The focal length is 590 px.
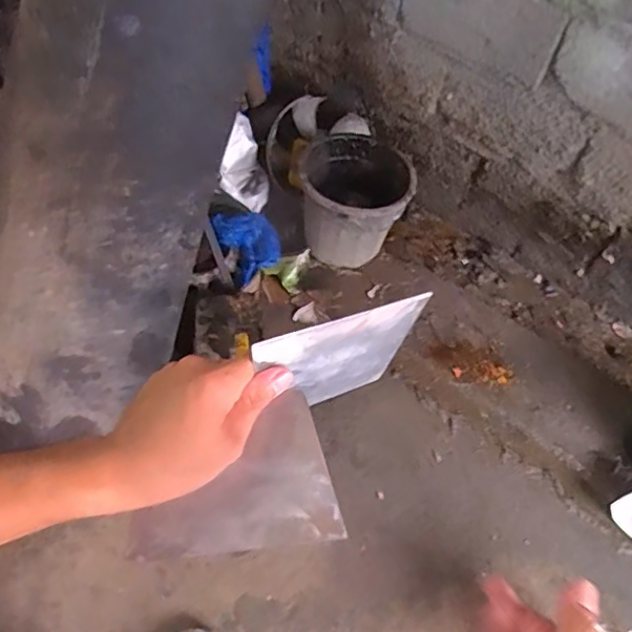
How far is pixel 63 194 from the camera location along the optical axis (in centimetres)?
98.0

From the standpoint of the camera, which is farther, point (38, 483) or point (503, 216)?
point (503, 216)

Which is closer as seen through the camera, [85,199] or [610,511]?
[85,199]

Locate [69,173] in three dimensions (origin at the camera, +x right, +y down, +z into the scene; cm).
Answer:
(-40.5, -23.4, 96.9)

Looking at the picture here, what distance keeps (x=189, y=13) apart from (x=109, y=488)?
0.731 m

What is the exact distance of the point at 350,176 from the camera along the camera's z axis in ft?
5.332

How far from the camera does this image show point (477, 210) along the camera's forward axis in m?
1.699

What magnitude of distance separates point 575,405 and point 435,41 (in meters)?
0.970

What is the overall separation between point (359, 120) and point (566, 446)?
1.042 m

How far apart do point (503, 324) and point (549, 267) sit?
0.221 m

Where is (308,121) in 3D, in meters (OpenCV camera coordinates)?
(-0.022, -0.550, 1.663)

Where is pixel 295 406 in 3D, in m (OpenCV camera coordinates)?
(-0.014, 0.061, 0.398)

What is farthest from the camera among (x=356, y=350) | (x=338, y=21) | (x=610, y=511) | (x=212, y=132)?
(x=338, y=21)

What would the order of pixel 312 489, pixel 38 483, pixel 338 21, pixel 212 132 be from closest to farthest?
pixel 38 483
pixel 312 489
pixel 212 132
pixel 338 21

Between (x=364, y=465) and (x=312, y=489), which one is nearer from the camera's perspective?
(x=312, y=489)

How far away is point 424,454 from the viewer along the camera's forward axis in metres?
1.417

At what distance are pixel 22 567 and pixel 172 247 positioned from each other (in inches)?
31.12

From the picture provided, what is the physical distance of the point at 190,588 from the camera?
1205 mm

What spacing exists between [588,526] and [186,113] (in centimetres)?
120.6

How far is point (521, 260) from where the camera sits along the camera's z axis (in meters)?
1.702

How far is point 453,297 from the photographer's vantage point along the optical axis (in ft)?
5.457

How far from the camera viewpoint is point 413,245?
1.739 meters

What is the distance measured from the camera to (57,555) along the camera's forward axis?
125.6 centimetres
